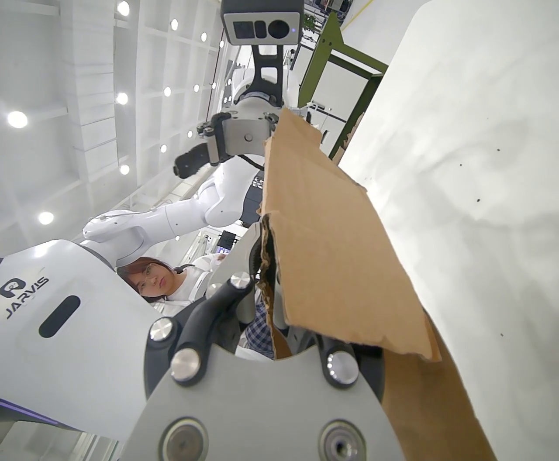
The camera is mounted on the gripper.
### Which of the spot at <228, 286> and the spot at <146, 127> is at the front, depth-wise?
Looks like the spot at <228, 286>.

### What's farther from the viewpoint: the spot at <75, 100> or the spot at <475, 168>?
It would be the spot at <75, 100>.

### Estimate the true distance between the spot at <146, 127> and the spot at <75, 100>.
They're about 4.7 feet apart.

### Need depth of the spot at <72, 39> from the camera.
Maybe 8.3 feet.

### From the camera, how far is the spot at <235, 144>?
Somewhere near 0.7 feet.

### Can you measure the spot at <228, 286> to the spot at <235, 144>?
It's about 0.6 feet.

